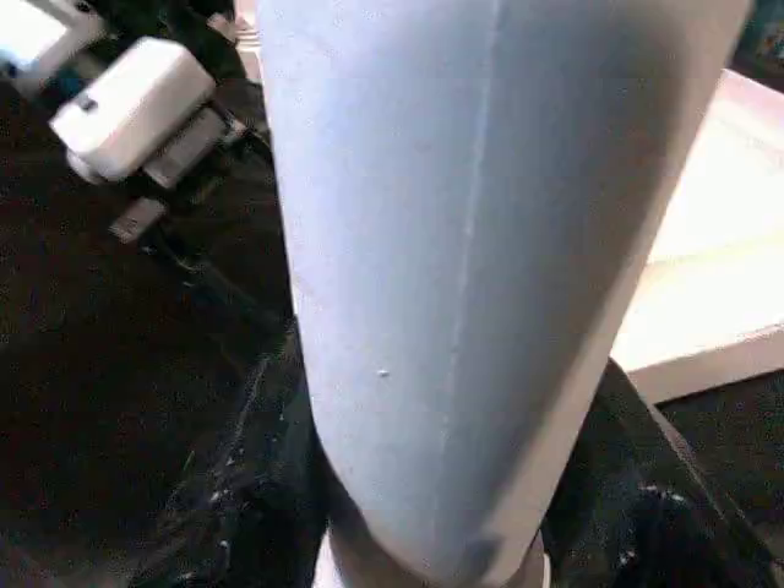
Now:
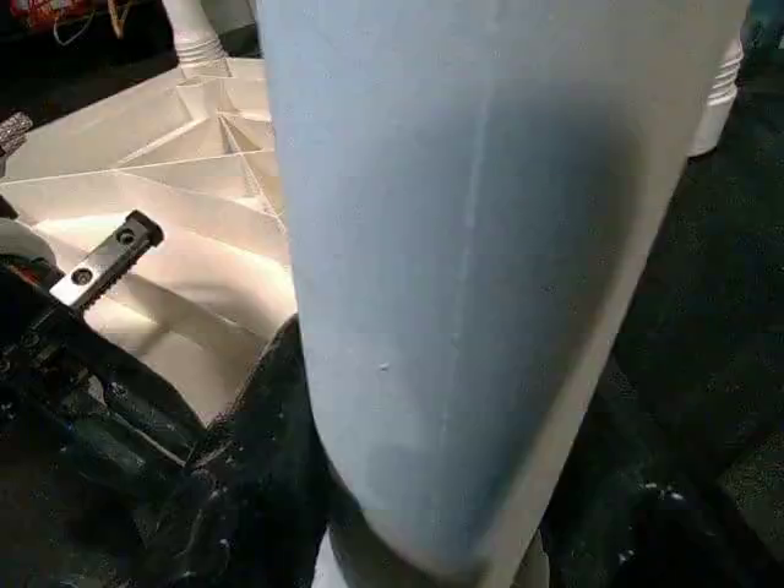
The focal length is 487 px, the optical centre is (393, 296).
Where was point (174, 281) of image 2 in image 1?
hidden
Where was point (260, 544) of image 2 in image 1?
on the gripper
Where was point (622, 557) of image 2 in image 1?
on the gripper
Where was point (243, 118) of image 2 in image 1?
hidden
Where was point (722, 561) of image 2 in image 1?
on the gripper
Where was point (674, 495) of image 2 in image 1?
on the gripper
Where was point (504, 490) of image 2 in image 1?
on the gripper
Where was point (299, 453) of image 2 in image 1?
on the gripper
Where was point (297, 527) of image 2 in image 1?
on the gripper
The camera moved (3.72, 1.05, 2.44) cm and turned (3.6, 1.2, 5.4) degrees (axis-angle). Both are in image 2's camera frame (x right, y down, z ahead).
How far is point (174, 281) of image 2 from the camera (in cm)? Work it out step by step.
Match in image 1: hidden, so can't triangulate
Depth: about 31.2 cm
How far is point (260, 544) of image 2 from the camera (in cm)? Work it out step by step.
Match in image 1: it moves with the camera, so can't triangulate
Depth: about 5.8 cm
